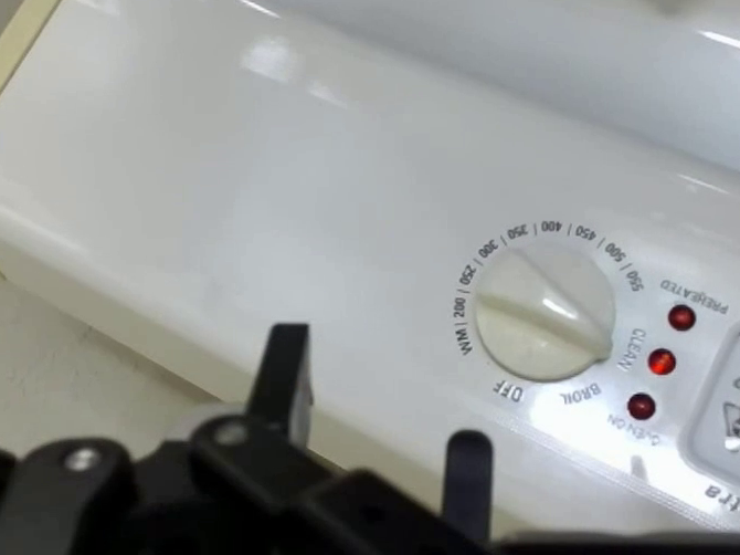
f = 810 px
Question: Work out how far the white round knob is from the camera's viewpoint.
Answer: about 29.7 centimeters

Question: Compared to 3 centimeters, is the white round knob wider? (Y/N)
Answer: Y

